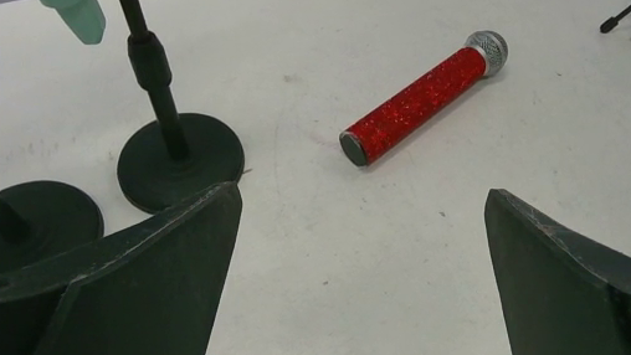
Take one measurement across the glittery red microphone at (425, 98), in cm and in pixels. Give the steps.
True size ≈ 3.8 cm
Edge pixels: (414, 83), (436, 112)
Size in the image = √((436 - 414)² + (112 - 83)²) = 36 px
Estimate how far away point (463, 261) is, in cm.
41.7
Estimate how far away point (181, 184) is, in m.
0.420
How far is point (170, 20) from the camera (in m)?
0.577
